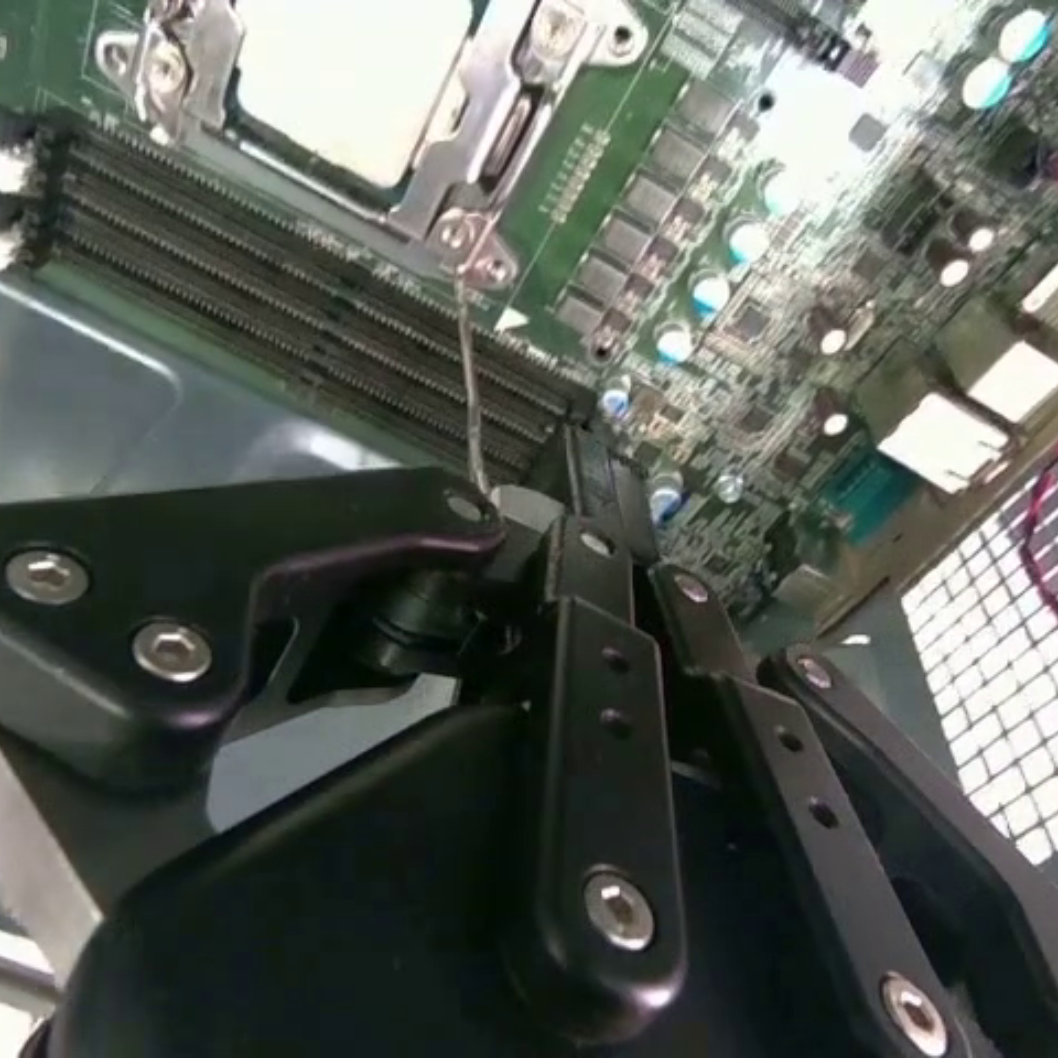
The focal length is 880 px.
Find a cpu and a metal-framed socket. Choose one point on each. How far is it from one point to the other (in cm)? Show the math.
Cpu: pixel (353, 80), depth ~ 18.1 cm
Metal-framed socket: pixel (490, 133), depth ~ 18.7 cm
Gap in the image plane ~ 3.0 cm
Depth gap = 18.7 - 18.1 = 0.6 cm
Total distance = sqrt(gap in the image plane**2 + depth gap**2) = sqrt(3.0**2 + 0.6**2) = 3.1 cm
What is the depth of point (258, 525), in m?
0.091
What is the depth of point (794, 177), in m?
0.190
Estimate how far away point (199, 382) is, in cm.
23.1
